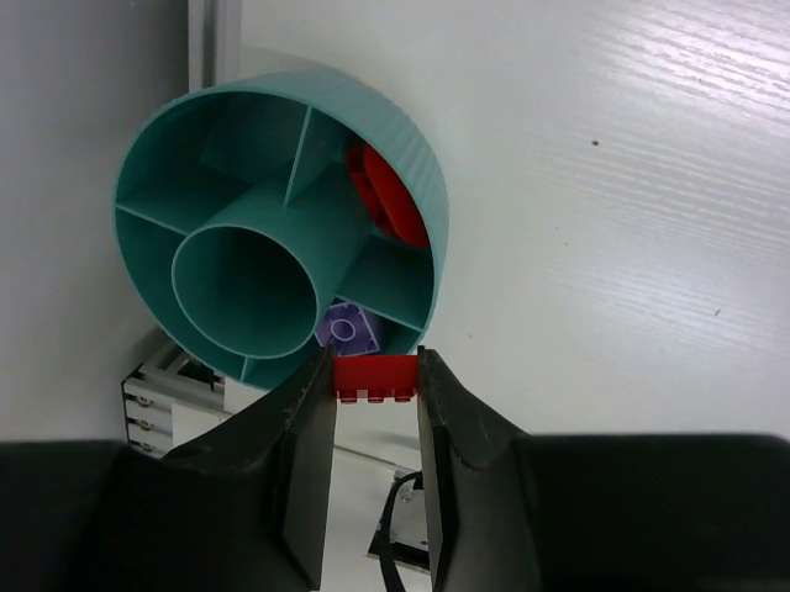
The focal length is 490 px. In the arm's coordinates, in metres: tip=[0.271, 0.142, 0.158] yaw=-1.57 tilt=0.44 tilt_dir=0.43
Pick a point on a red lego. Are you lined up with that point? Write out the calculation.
Red lego: pixel (377, 381)
Where the gripper would land: (377, 356)
Error right in the picture ≈ 0.003 m
Error up in the picture ≈ 0.002 m
Picture right, in the arm's axes = (cos(yaw), sin(yaw)) = (cos(-1.57), sin(-1.57)) = (0.001, -1.000)
Picture up, in the arm's axes = (-sin(yaw), cos(yaw)) = (1.000, 0.001)
Move = error right × picture right + error up × picture up = 0.003 × (0.001, -1.000) + 0.002 × (1.000, 0.001) = (0.002, -0.003) m
Goal = tip + move = (0.271, 0.142) + (0.002, -0.003) = (0.273, 0.139) m
Distance to move = √(0.002² + (-0.003)²) = 0.004 m
Lined up (within 0.02 m)? 0.004 < 0.02, so yes
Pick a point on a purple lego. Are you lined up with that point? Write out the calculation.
Purple lego: pixel (343, 326)
Where the gripper would land: (377, 356)
Error right in the picture ≈ -0.038 m
Error up in the picture ≈ -0.040 m (measured parallel to the ground, though from here the point appears above the landing spot)
Picture right, in the arm's axes = (cos(yaw), sin(yaw)) = (cos(-1.57), sin(-1.57)) = (0.001, -1.000)
Picture up, in the arm's axes = (-sin(yaw), cos(yaw)) = (1.000, 0.001)
Move = error right × picture right + error up × picture up = -0.038 × (0.001, -1.000) + (-0.040) × (1.000, 0.001) = (-0.040, 0.038) m
Goal = tip + move = (0.271, 0.142) + (-0.040, 0.038) = (0.231, 0.180) m
Distance to move = √((-0.040)² + 0.038²) = 0.055 m
Lined up (within 0.02 m)? 0.055 ≥ 0.02, so no
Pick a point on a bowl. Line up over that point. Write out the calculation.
Bowl: pixel (414, 185)
Where the gripper would land: (377, 356)
Error right in the picture ≈ 0.002 m
Error up in the picture ≈ 0.039 m
Picture right, in the arm's axes = (cos(yaw), sin(yaw)) = (cos(-1.57), sin(-1.57)) = (0.001, -1.000)
Picture up, in the arm's axes = (-sin(yaw), cos(yaw)) = (1.000, 0.001)
Move = error right × picture right + error up × picture up = 0.002 × (0.001, -1.000) + 0.039 × (1.000, 0.001) = (0.039, -0.002) m
Goal = tip + move = (0.271, 0.142) + (0.039, -0.002) = (0.310, 0.140) m
Distance to move = √(0.039² + (-0.002)²) = 0.039 m
Already lined up (within 0.02 m)? 0.039 ≥ 0.02, so no
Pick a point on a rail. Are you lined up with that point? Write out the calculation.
Rail: pixel (212, 51)
Where the gripper would land: (377, 356)
Error right in the picture ≈ -0.146 m
Error up in the picture ≈ 0.085 m
Picture right, in the arm's axes = (cos(yaw), sin(yaw)) = (cos(-1.57), sin(-1.57)) = (0.001, -1.000)
Picture up, in the arm's axes = (-sin(yaw), cos(yaw)) = (1.000, 0.001)
Move = error right × picture right + error up × picture up = -0.146 × (0.001, -1.000) + 0.085 × (1.000, 0.001) = (0.085, 0.146) m
Goal = tip + move = (0.271, 0.142) + (0.085, 0.146) = (0.356, 0.288) m
Distance to move = √(0.085² + 0.146²) = 0.169 m
Lined up (within 0.02 m)? 0.169 ≥ 0.02, so no
